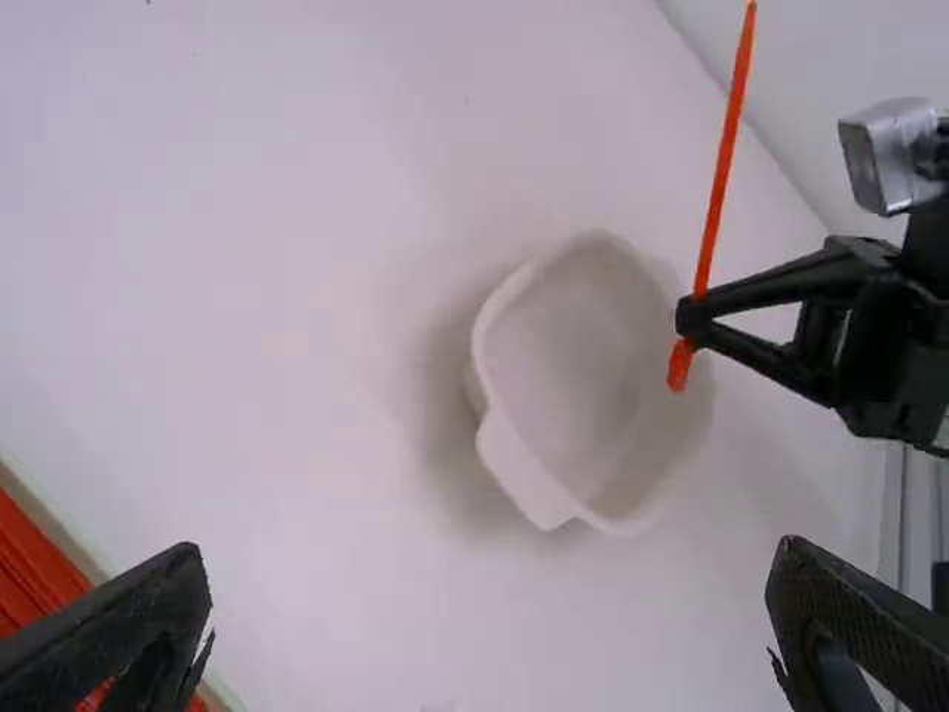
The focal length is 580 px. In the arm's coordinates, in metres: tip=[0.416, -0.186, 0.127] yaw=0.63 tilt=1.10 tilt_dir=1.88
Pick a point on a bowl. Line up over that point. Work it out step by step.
Bowl: at (525, 475)
Spot straight below the gripper: (258, 650)
Gap right in the image: about 0.094 m
Gap up in the image: about 0.073 m
Image right, in the arm's axes = (cos(yaw), sin(yaw)) = (cos(0.63), sin(0.63)) = (0.808, 0.589)
Image up, in the arm's axes = (-sin(yaw), cos(yaw)) = (-0.589, 0.808)
Move = gap right * image right + gap up * image up = 0.094 * (0.808, 0.589) + 0.073 * (-0.589, 0.808) = (0.033, 0.114) m
New position = tip + move = (0.416, -0.186) + (0.033, 0.114) = (0.449, -0.072) m
Length of the move = sqrt(0.033^2 + 0.114^2) = 0.119 m
Lined up already (within 0.02 m)? 0.119 >= 0.02, so no
